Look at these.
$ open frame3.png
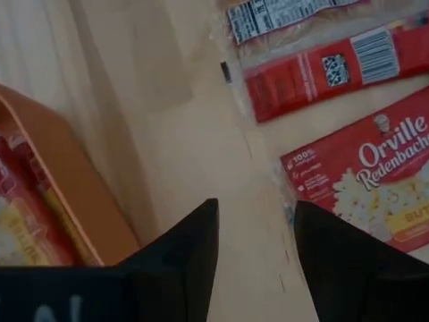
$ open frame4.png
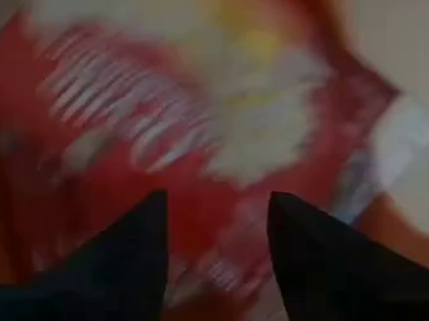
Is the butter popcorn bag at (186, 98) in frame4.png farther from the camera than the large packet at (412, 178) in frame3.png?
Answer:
no
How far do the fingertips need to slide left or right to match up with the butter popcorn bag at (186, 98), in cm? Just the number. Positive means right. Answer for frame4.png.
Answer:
-1.1
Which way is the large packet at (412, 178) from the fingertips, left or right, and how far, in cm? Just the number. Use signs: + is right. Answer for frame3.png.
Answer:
11.8
